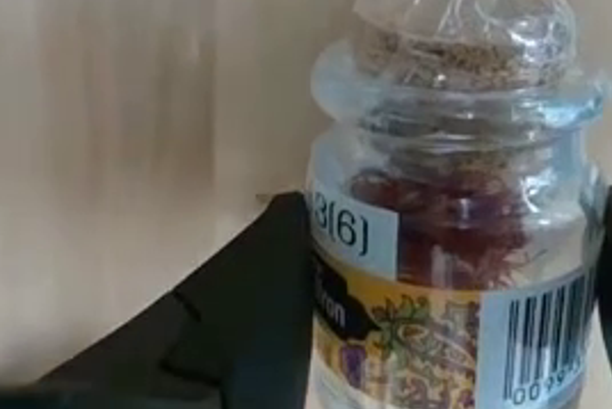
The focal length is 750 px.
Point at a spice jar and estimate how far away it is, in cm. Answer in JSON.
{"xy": [455, 190], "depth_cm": 8.3}
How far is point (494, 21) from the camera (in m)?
0.085
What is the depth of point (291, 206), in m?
0.100
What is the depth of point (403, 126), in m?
0.084
